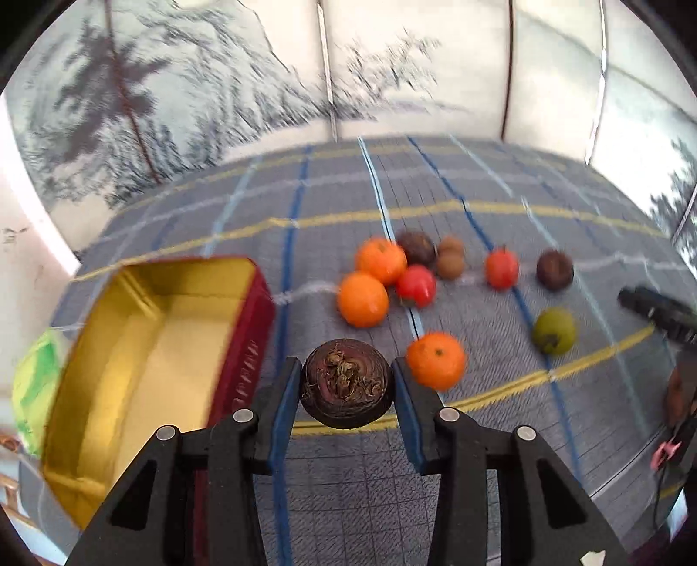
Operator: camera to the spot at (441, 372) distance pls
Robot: Looks like 142 millimetres.
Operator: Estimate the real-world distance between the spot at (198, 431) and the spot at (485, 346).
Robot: Straight line: 183 millimetres.
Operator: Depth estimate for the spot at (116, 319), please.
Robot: It's about 200 millimetres away.
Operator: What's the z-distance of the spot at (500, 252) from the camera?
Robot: Looks like 201 millimetres.
